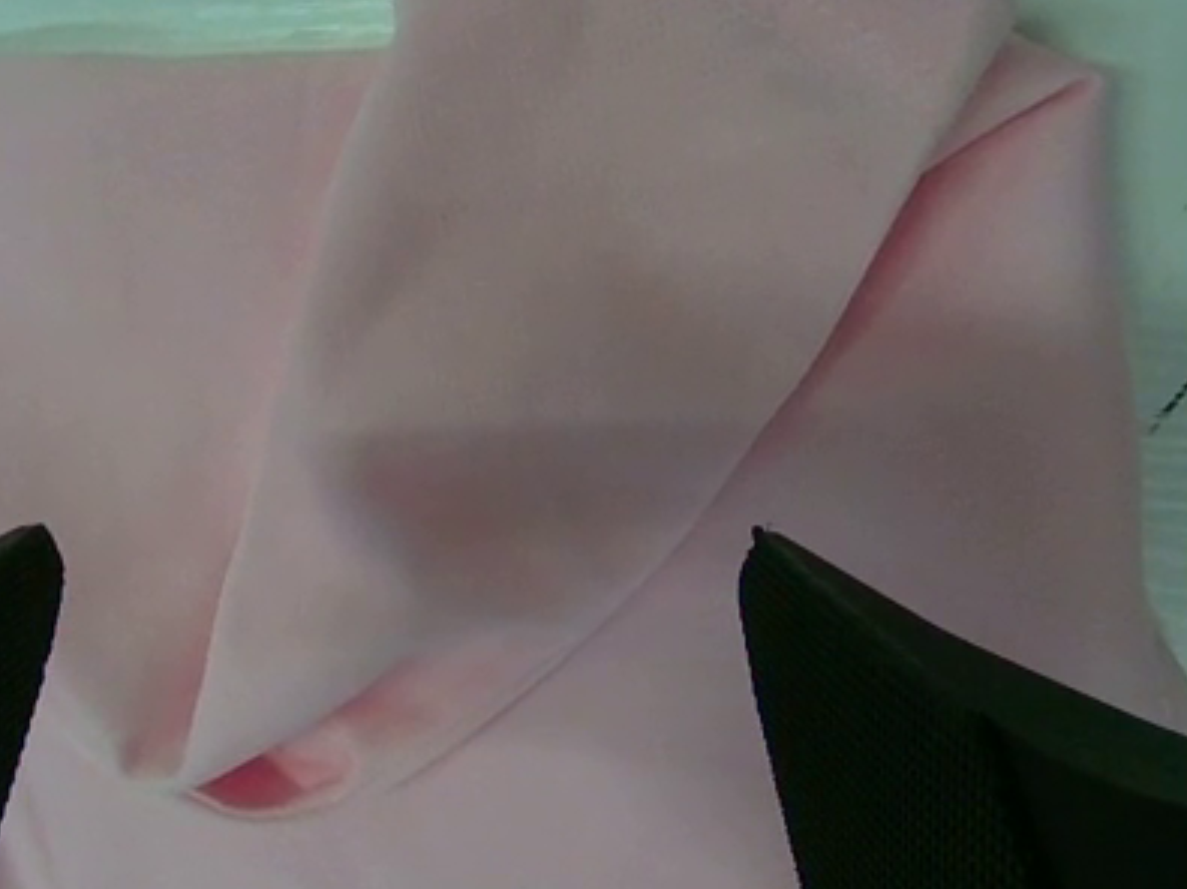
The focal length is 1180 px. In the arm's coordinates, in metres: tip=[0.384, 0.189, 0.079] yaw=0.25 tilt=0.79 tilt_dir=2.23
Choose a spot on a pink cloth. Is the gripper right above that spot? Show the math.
Pink cloth: pixel (398, 373)
Spot straight below the gripper: (543, 466)
Offset right in the image ≈ -0.024 m
Offset up in the image ≈ 0.015 m
Image right, in the arm's axes = (cos(yaw), sin(yaw)) = (cos(0.25), sin(0.25)) = (0.969, 0.247)
Image up, in the arm's axes = (-sin(yaw), cos(yaw)) = (-0.247, 0.969)
Move = offset right × image right + offset up × image up = -0.024 × (0.969, 0.247) + 0.015 × (-0.247, 0.969) = (-0.027, 0.009) m
Goal = tip + move = (0.384, 0.189) + (-0.027, 0.009) = (0.357, 0.198) m
Length of the move = √((-0.027)² + 0.009²) = 0.028 m
Lined up (within 0.02 m)? 0.028 ≥ 0.02, so no
